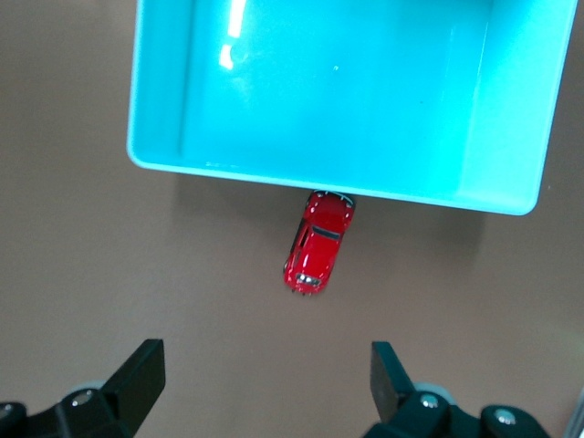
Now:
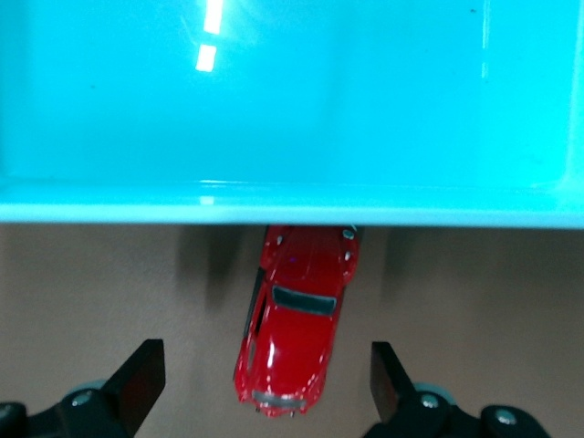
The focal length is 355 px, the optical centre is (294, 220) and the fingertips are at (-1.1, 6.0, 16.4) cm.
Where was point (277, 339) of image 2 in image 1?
[311, 249]
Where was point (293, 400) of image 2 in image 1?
[315, 280]
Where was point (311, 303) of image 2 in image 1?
[329, 234]
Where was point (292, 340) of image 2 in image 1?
[318, 250]
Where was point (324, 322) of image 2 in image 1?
[334, 244]
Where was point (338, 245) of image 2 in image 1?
[343, 210]
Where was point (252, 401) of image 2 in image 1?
[291, 281]
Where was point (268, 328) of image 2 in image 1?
[307, 244]
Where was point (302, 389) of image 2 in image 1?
[320, 275]
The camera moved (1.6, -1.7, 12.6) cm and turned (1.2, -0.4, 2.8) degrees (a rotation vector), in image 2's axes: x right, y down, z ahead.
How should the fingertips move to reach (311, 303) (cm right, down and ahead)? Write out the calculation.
Same point in image 1: (329, 234)
Lens distortion: small
Corrected for the turn = (329, 234) rotated by (-1.2, 0.4, -2.8) degrees = (332, 240)
Shift in y = 240 - 303 = -63 px
Pixels from centre = 240 - 220 = 20 px
Depth = (focal length * move down - pixels from centre * move ahead) / shift = (355 * (-1.7) - 20 * 12.6) / (-63) = (-603.5 - 252) / (-63) = -855.5 / (-63) = 13.6 cm
Right of the camera = (x - centre x) * depth / focal length = (311 - 294) * 13.6 / 355 = 0.7 cm
Down from the camera = (y - centre y) * depth / focal length = (303 - 220) * 13.6 / 355 = 3.2 cm
Offset = (right, down, depth) - fingertips = (0.7, 3.2, 13.6) - (-1.1, 6.0, 16.4) = (1.8, -2.8, -2.8) cm
Between the fingers? no
